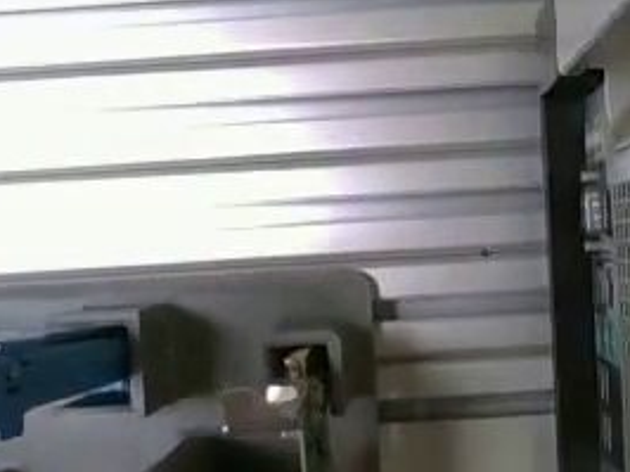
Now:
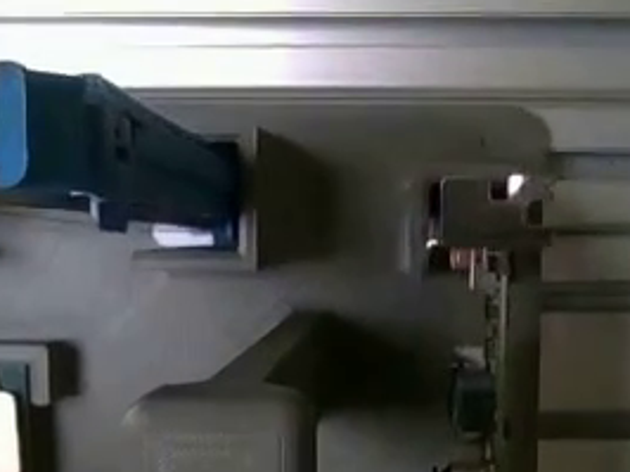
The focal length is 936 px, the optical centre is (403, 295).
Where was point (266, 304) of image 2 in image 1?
[162, 435]
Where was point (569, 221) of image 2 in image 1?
[398, 351]
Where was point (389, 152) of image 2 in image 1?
[253, 310]
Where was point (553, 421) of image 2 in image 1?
out of view
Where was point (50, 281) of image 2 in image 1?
out of view
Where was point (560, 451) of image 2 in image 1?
out of view
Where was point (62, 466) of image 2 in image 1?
out of view
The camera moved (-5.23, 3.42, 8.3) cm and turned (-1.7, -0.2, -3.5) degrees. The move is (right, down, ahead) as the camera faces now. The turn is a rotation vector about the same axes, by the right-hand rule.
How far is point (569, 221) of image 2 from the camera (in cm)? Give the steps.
Match in image 1: (398, 351)
Lens distortion: small
Without the rotation = (398, 351) rotated by (1.7, 0.2, 3.5) degrees = (399, 323)
Disparity in x = 399 - 569 = -170 px
Pixels from centre = 399 - 403 = -4 px
Depth = (focal length × move right - pixels from centre × move ahead) / disparity = (936 × (-5.23) - (-4) × 8.3) / (-170) = (-4895.28 - (-33.2)) / (-170) = -4862.08 / (-170) = 28.6 cm
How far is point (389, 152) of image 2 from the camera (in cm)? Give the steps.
Match in image 1: (253, 310)
Lens distortion: small
Without the rotation = (253, 310) rotated by (1.7, 0.2, 3.5) degrees = (257, 273)
Disparity in x = 257 - 389 = -132 px
Pixels from centre = 257 - 403 = -146 px
Depth = (focal length × move right - pixels from centre × move ahead) / disparity = (936 × (-5.23) - (-146) × 8.3) / (-132) = (-4895.28 - (-1211.8)) / (-132) = -3683.48 / (-132) = 27.9 cm
